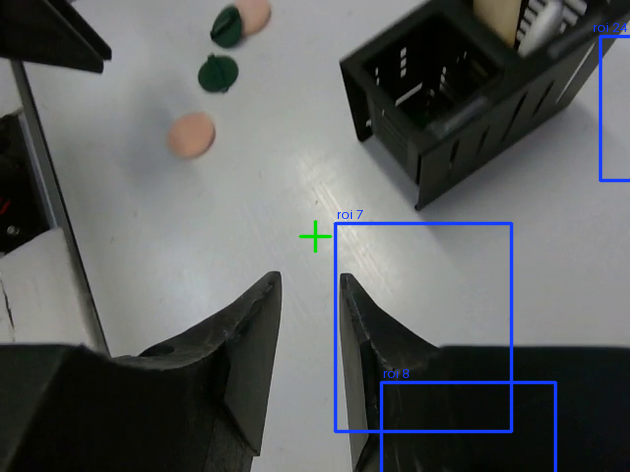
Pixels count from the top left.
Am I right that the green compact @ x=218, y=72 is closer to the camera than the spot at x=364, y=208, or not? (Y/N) N
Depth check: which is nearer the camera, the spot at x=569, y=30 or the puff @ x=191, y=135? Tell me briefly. The nearer one is the spot at x=569, y=30.
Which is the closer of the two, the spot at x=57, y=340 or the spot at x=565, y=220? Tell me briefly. Looks like the spot at x=565, y=220.
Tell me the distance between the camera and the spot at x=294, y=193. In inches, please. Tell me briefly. I'd estimate 16.7 inches.
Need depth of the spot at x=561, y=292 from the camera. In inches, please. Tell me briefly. Approximately 13.6 inches.
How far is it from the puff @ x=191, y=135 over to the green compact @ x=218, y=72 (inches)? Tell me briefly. ~3.5 inches
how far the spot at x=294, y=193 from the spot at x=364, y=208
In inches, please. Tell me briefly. It's about 3.1 inches.
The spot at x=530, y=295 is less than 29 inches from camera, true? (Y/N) Y
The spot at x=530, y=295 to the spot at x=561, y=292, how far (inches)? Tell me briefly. Close to 1.1 inches.
